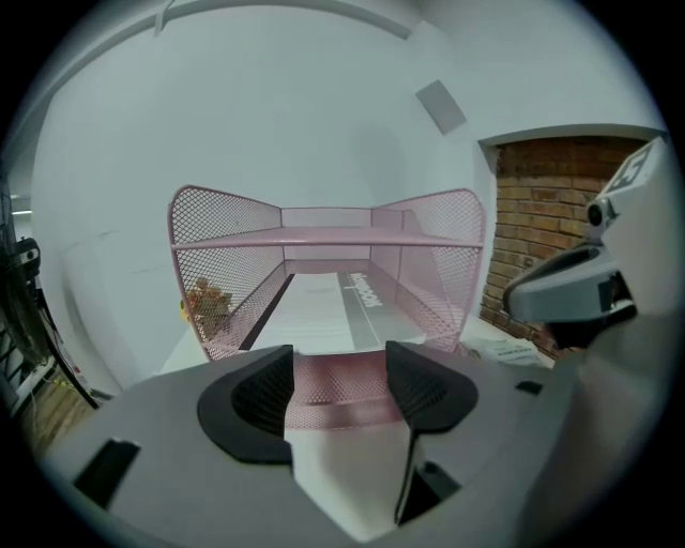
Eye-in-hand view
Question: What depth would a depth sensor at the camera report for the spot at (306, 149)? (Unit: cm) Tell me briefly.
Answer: Estimated at 41.5 centimetres.

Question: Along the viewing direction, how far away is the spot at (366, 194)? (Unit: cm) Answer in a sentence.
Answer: The depth is 51.5 centimetres.

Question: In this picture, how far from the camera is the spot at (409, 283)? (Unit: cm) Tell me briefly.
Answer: Maybe 20.8 centimetres.

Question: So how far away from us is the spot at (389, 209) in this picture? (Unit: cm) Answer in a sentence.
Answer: It's about 27.8 centimetres away.

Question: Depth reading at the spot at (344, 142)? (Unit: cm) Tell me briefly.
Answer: About 44.3 centimetres from the camera.

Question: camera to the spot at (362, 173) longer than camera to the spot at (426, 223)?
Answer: yes

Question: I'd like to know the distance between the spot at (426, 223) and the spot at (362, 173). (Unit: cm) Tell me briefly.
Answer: Roughly 42.1 centimetres.

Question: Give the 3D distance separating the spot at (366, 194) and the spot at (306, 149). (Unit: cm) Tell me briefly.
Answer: roughly 24.1 centimetres

